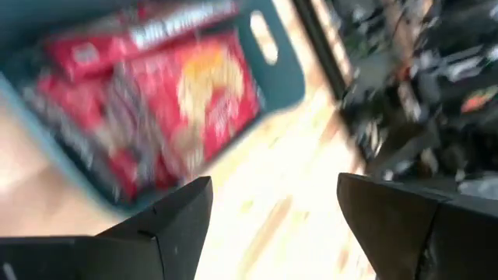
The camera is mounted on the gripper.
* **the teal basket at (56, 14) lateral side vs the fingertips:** left
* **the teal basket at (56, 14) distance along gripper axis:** 12.2 centimeters
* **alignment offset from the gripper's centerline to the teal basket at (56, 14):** left: 16.4 centimeters, up: 8.3 centimeters
